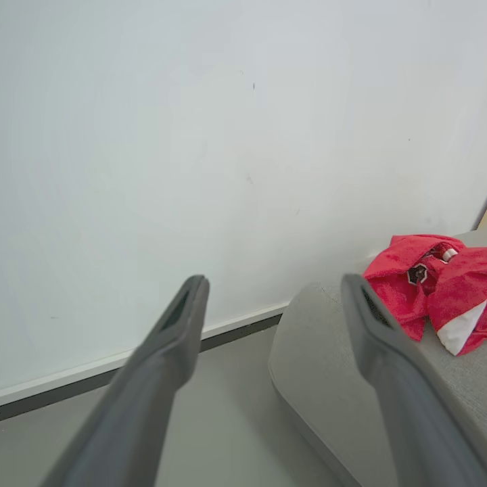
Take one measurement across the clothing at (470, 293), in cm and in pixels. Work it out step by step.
Actual size ≈ 14.8 cm
Opposite edges: (458, 355), (480, 247)
Size in the image = sqrt((480 - 458)^2 + (355 - 247)^2) = 110 px
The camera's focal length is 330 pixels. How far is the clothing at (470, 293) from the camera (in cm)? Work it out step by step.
Depth = focal length * actual size / size in the image = 330 * 14.8 / 110 = 44.4 cm
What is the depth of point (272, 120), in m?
0.63
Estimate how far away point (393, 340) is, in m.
0.08
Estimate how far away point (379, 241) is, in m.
1.11
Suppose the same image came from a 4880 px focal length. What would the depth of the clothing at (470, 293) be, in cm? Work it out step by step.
Depth = focal length * actual size / size in the image = 4880 * 14.8 / 110 = 656.6 cm
